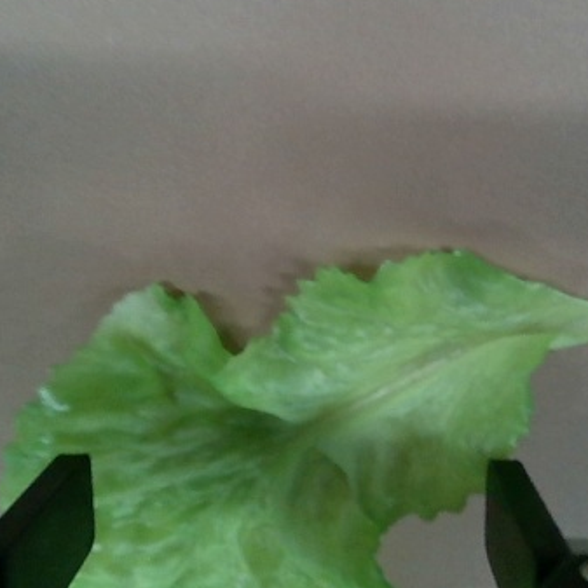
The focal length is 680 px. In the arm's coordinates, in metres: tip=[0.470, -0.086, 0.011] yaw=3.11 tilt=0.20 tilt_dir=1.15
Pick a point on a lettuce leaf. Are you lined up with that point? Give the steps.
Lettuce leaf: at (255, 470)
Going straight down, the gripper lands at: (294, 473)
Error right in the image ≈ -0.011 m
Error up in the image ≈ -0.005 m
Image right, in the arm's axes = (cos(yaw), sin(yaw)) = (cos(3.11), sin(3.11)) = (-1.000, 0.032)
Image up, in the arm's axes = (-sin(yaw), cos(yaw)) = (-0.032, -1.000)
Move = error right · image right + error up · image up = -0.011 · (-1.000, 0.032) + (-0.005) · (-0.032, -1.000) = (0.011, 0.005) m
New position = tip + move = (0.470, -0.086) + (0.011, 0.005) = (0.481, -0.081) m
Length of the move = √(0.011² + 0.005²) = 0.012 m
Lined up (within 0.02 m)? 0.012 < 0.02, so yes
